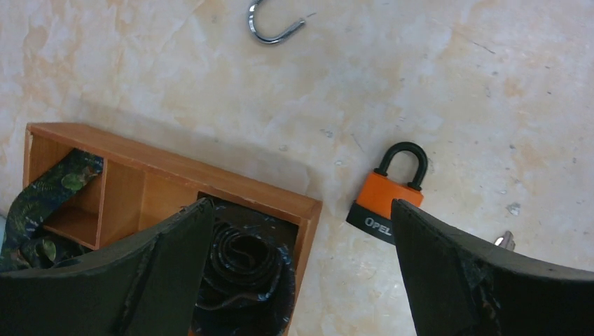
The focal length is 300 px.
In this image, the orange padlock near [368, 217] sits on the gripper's right.
